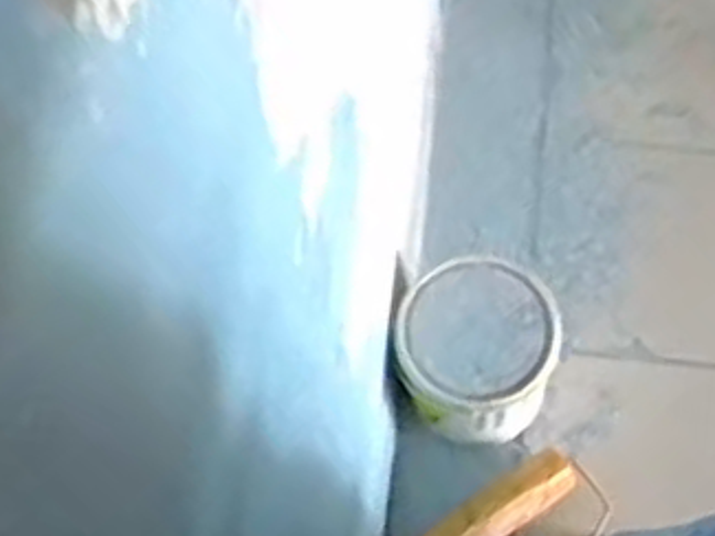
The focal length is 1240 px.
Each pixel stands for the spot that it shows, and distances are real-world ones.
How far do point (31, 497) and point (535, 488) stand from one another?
3.594 ft

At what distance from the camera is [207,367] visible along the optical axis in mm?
605

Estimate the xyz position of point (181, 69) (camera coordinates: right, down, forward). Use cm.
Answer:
(-7.1, -8.1, 52.2)

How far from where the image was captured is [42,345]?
1.292ft

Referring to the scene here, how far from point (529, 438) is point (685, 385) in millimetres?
205

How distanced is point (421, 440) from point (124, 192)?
102.5cm

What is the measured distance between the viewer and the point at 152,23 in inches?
18.88

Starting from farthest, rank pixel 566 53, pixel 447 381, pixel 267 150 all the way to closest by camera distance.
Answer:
pixel 566 53 → pixel 447 381 → pixel 267 150

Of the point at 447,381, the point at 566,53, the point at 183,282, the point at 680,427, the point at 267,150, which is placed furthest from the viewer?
the point at 566,53

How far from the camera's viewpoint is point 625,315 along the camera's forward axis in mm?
1564

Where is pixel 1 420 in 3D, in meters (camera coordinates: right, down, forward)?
(-0.102, 0.044, 0.364)

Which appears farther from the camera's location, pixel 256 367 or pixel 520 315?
pixel 520 315

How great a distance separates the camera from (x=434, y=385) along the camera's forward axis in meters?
1.331

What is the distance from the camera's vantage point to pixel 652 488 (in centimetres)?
149.4

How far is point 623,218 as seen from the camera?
161.7 centimetres

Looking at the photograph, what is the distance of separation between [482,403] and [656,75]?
0.605 m

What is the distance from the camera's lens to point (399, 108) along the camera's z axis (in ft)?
5.215

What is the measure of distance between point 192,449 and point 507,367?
0.787 meters

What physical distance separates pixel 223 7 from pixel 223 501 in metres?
0.250

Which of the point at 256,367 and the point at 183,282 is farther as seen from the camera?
the point at 256,367

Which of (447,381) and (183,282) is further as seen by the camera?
(447,381)

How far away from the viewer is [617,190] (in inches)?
64.15

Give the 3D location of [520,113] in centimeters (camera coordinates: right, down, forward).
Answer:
(21.7, -20.6, 165.0)
